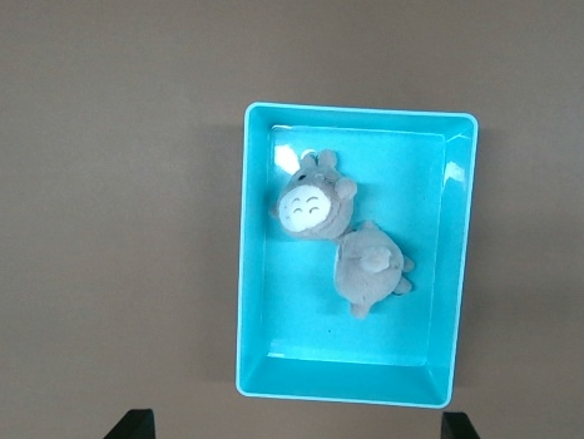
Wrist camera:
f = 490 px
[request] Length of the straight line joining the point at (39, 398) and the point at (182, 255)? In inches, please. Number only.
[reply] 11.3
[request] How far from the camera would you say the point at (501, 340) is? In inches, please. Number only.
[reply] 23.9
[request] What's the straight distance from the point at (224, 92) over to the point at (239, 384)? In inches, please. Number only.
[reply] 13.9
